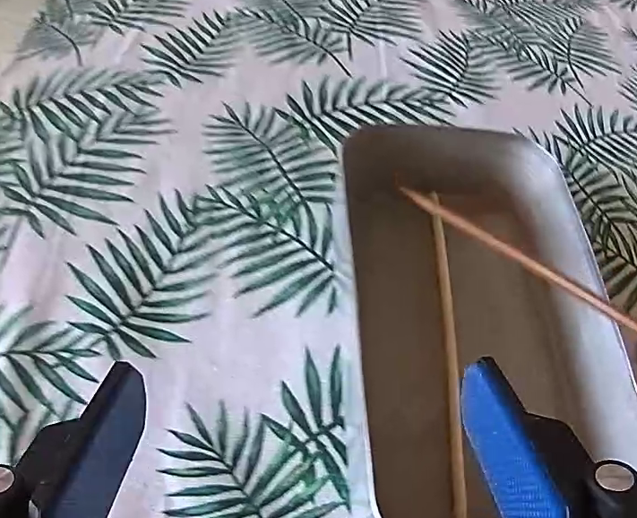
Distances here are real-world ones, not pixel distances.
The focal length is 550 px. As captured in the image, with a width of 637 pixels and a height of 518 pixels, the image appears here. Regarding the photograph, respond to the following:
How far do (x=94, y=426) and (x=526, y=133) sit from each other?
1.199 feet

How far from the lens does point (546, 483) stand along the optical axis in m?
0.080

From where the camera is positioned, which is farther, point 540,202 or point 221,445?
point 540,202

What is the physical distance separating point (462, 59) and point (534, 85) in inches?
2.51

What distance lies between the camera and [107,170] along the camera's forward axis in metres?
0.317

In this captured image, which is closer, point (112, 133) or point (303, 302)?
point (303, 302)

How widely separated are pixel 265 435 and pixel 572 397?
0.155 m

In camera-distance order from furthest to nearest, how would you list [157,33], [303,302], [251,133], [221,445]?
[157,33], [251,133], [303,302], [221,445]

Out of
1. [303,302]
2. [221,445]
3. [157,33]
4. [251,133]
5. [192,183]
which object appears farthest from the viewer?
[157,33]

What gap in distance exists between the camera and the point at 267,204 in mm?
313

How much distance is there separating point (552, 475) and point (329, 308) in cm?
20.1

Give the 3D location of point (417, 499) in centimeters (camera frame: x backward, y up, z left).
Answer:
(-22.4, -10.6, -4.4)

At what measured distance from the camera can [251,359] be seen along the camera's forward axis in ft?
0.846

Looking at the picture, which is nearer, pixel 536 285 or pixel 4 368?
pixel 4 368

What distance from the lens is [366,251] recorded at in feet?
0.977

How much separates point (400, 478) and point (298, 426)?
5.2 cm

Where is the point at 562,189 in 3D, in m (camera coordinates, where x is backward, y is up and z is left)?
(-0.271, 0.035, -0.130)

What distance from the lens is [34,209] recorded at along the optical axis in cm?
29.4

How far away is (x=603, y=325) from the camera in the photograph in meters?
0.231

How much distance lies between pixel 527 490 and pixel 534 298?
223 millimetres

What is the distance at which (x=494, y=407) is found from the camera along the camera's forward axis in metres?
0.103

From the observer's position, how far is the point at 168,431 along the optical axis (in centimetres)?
23.2

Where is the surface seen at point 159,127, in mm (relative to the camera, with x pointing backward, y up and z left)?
(-343, 85, 104)
